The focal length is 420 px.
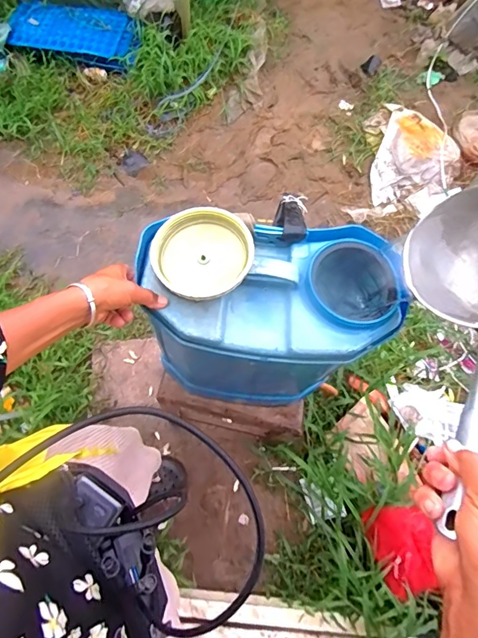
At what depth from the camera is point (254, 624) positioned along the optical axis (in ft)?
4.236

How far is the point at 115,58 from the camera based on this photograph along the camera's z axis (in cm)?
183.7

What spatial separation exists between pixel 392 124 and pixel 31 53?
1.847m

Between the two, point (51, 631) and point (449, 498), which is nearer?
point (51, 631)

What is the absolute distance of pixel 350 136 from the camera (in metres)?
2.062

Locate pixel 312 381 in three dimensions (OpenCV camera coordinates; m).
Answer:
(0.153, 0.124, 0.947)

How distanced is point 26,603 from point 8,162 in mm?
2056

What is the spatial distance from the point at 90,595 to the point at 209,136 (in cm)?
200.7

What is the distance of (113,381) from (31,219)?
0.851 m

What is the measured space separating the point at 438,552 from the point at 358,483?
1.018 metres

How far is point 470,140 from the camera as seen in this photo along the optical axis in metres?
2.122

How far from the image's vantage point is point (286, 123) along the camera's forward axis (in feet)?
6.802

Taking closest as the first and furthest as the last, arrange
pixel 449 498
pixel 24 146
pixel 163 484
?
1. pixel 449 498
2. pixel 163 484
3. pixel 24 146

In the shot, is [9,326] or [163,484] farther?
[163,484]

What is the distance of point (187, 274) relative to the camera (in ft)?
1.845

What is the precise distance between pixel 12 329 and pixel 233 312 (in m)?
0.292

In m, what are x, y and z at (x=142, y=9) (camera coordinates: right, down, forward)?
(-0.487, -1.581, 1.867)

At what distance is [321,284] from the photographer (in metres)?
0.671

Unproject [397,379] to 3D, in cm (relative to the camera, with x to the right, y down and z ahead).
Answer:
(52.6, 18.5, 151.1)

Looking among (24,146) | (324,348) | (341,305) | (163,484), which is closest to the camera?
(324,348)

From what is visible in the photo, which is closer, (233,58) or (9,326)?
(9,326)

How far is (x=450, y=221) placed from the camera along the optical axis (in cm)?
55.4

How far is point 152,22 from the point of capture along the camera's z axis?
1855mm
